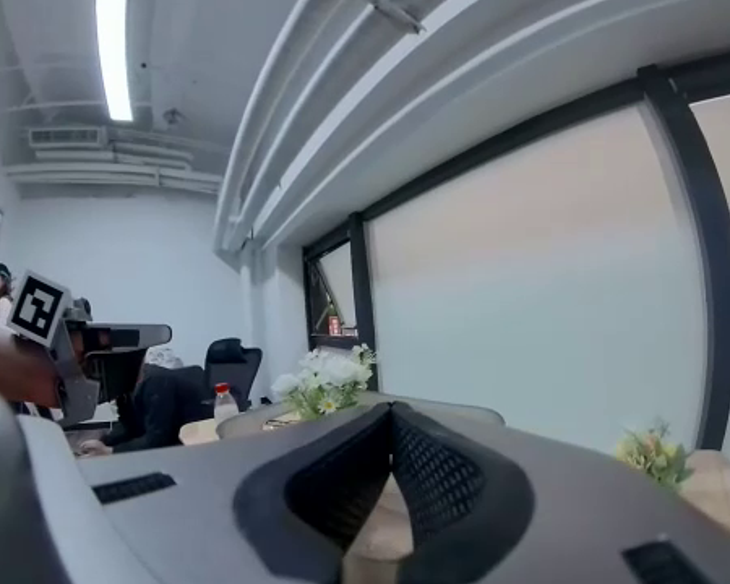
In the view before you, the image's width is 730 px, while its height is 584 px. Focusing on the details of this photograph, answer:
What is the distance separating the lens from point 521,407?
0.82 metres

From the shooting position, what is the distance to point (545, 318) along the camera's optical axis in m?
0.74

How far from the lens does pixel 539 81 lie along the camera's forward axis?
48.6 cm

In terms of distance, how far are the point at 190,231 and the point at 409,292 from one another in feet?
8.45

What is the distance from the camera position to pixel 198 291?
8.101 ft

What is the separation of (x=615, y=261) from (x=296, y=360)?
7.366 feet

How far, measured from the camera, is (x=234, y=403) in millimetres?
586

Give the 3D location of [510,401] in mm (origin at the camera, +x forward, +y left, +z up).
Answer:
(859, -585, -461)

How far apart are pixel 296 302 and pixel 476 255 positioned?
1.66 meters

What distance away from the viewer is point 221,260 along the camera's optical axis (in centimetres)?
263.9

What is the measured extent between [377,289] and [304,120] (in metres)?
1.00

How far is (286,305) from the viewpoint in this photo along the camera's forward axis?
214.1 centimetres

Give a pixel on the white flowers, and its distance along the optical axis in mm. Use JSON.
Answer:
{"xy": [323, 373], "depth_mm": 376}

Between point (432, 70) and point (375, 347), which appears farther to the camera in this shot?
point (375, 347)

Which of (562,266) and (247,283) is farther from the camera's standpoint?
(247,283)

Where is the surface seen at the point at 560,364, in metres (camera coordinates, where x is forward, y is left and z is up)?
(0.698, -0.689, -0.269)

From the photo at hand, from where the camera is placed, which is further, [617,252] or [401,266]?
[401,266]

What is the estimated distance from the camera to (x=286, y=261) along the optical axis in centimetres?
217.2
